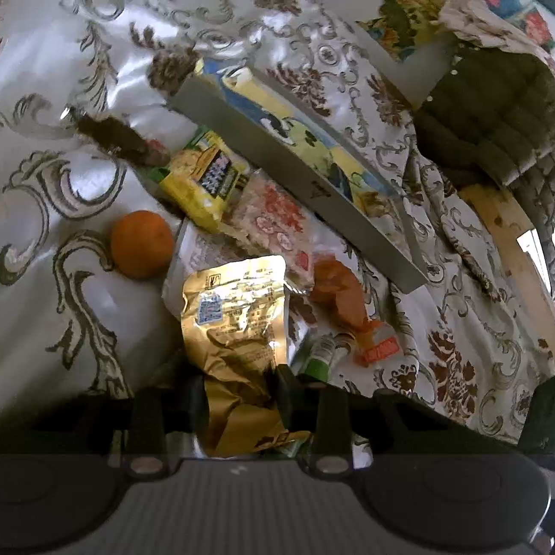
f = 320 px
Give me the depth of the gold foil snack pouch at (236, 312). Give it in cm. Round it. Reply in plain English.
The gold foil snack pouch at (236, 312) sits 14 cm from the camera.
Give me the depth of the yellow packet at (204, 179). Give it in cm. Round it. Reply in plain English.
The yellow packet at (204, 179) sits 20 cm from the camera.
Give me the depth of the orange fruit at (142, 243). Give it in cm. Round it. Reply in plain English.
The orange fruit at (142, 243) sits 14 cm from the camera.
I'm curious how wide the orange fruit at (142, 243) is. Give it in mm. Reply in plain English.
Side to side, the width of the orange fruit at (142, 243) is about 33 mm.
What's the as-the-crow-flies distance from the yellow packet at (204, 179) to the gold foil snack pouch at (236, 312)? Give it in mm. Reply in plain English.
The straight-line distance between the yellow packet at (204, 179) and the gold foil snack pouch at (236, 312) is 109 mm.
